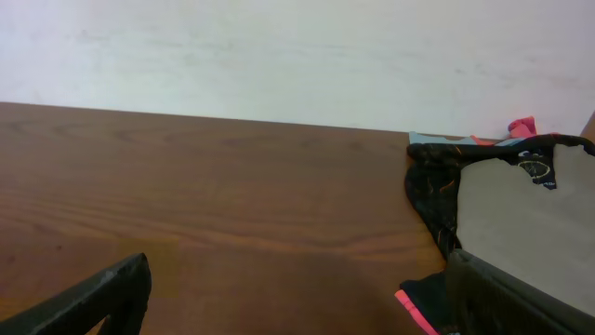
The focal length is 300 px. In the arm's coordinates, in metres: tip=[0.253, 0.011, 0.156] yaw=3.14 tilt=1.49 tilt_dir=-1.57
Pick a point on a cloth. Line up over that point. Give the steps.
Cloth: pixel (522, 218)
Where the gripper would land: below the image
Error right in the image ≈ 0.271 m
Error up in the image ≈ 0.213 m
Image right, in the arm's axes = (cos(yaw), sin(yaw)) = (cos(3.14), sin(3.14)) = (-1.000, 0.002)
Image up, in the arm's axes = (-sin(yaw), cos(yaw)) = (-0.002, -1.000)
Move = error right × image right + error up × image up = 0.271 × (-1.000, 0.002) + 0.213 × (-0.002, -1.000) = (-0.271, -0.212) m
Target = tip + move = (0.253, 0.011) + (-0.271, -0.212) = (-0.018, -0.201) m
Distance to move = √((-0.271)² + (-0.212)²) = 0.344 m
Lined up already (within 0.02 m)? 0.344 ≥ 0.02, so no
